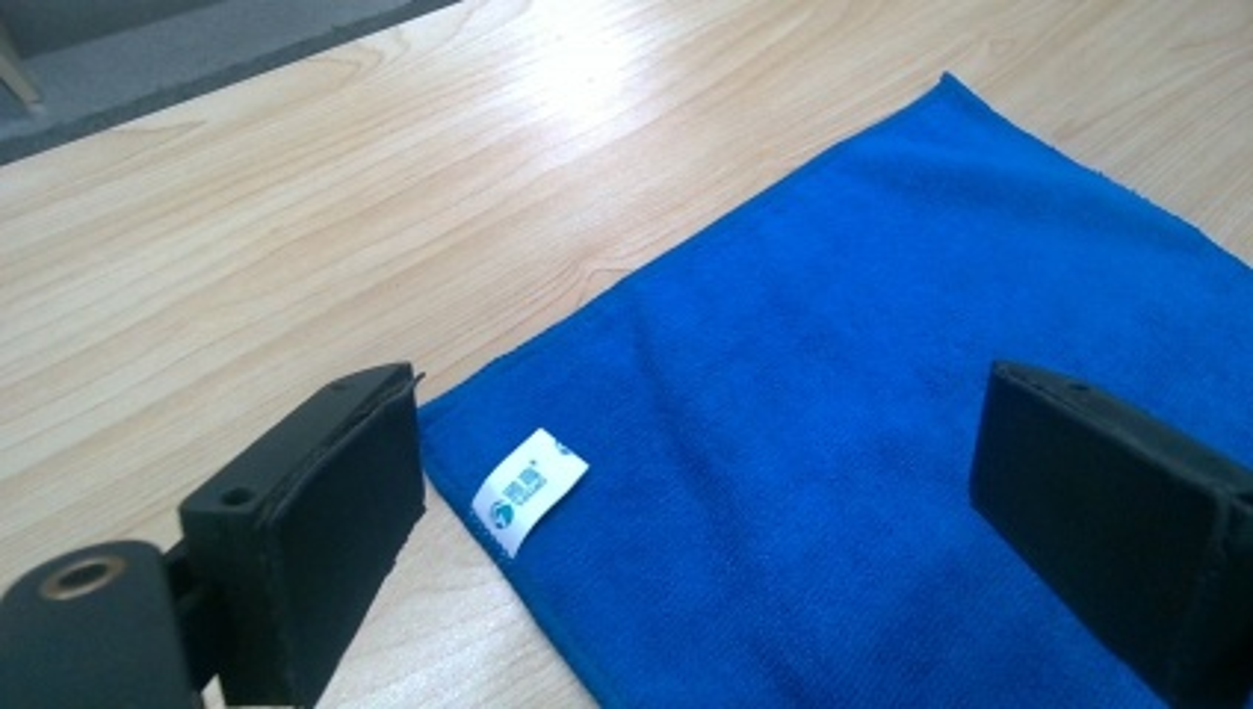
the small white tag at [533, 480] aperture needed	2 cm
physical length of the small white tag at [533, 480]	3 cm
